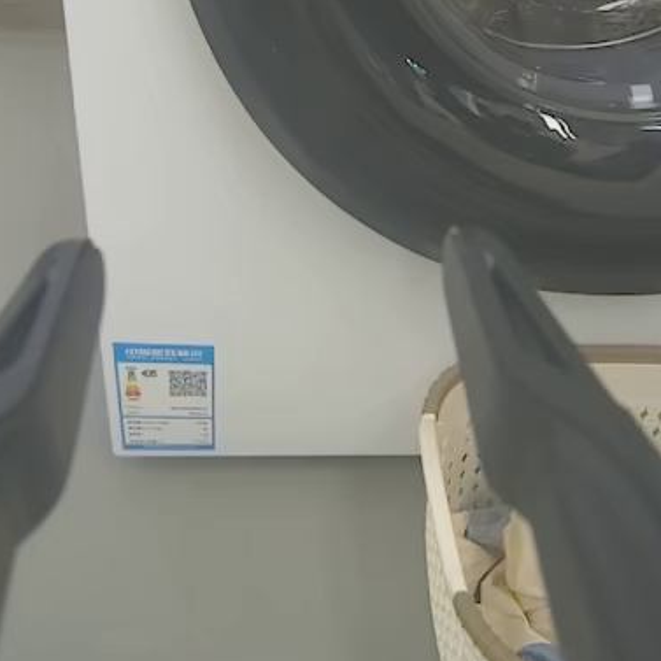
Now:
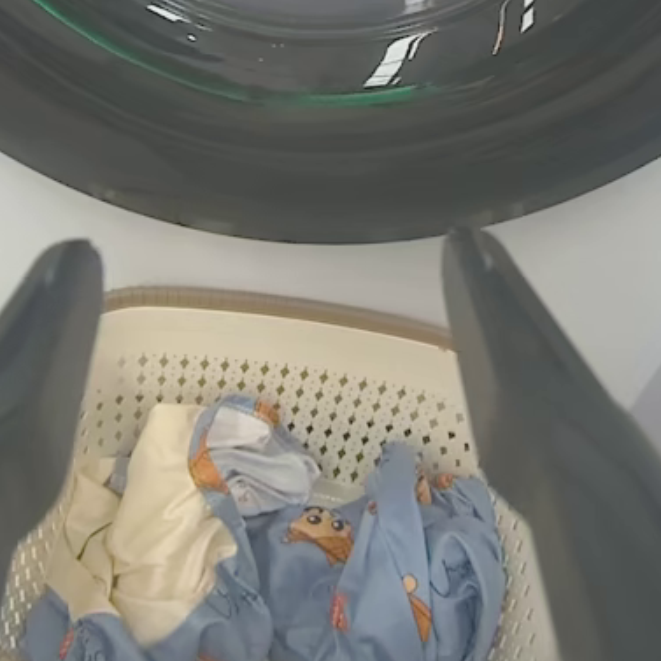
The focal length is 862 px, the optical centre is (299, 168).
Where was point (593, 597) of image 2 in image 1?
on the gripper
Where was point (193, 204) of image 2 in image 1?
[571, 274]
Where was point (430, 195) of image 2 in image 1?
out of view
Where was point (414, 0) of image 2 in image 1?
out of view
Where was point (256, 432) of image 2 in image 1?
hidden
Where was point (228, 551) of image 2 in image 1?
hidden
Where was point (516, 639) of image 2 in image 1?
out of view
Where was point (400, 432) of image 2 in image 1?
out of view
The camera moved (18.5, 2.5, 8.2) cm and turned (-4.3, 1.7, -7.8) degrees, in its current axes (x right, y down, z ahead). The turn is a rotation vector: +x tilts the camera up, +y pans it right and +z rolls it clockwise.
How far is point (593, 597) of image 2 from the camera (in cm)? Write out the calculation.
Same point in image 1: it moves with the camera, so can't triangulate
Depth by eye ≈ 6.7 cm
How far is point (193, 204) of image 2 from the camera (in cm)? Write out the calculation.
Same point in image 1: (571, 274)
Lens distortion: small
With the camera's turn undone = (571, 274) rotated by (4.3, -1.7, 7.8) degrees = (529, 242)
Parallax in x = 529 - 193 = 336 px
Pixels from centre = 529 - 299 = 230 px
Depth = (focal length · move right - pixels from centre · move ahead) / parallax = (862 · 18.5 - 230 · 8.2) / 336 = (15947 - 1886) / 336 = 14061 / 336 = 41.8 cm
